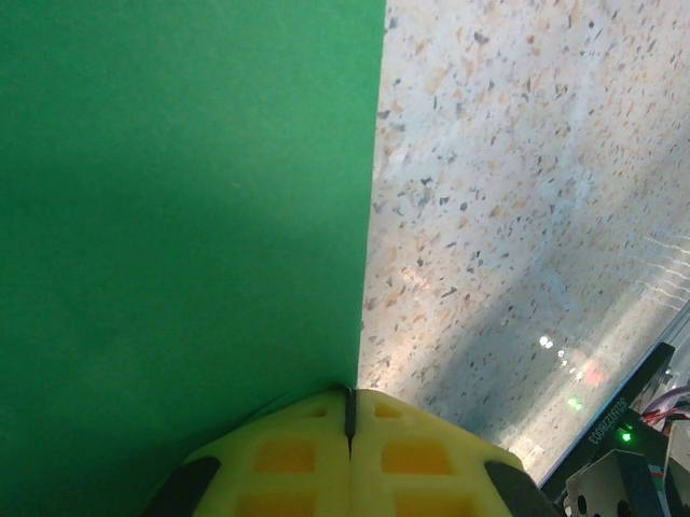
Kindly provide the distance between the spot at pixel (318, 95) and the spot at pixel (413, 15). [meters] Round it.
0.02
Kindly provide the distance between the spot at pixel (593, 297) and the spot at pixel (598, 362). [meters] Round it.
0.08
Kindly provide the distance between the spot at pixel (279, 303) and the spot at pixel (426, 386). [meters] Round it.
0.06
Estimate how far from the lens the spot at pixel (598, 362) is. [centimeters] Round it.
24
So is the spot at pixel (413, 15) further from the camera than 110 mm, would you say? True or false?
False
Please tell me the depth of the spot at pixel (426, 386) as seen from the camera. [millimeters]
116
